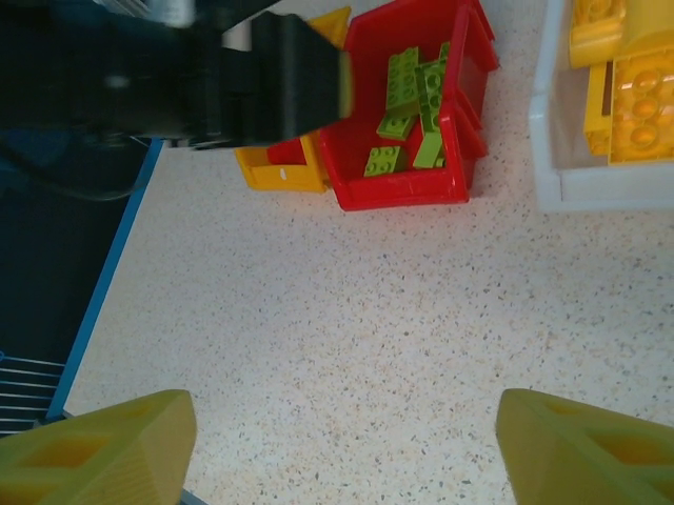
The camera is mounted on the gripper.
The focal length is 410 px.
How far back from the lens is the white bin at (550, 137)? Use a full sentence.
From the lens, the white bin at (550, 137) is about 0.248 meters away.
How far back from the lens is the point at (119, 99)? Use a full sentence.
From the lens, the point at (119, 99) is about 0.183 meters away.
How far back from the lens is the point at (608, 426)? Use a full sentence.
From the lens, the point at (608, 426) is about 0.071 meters away.
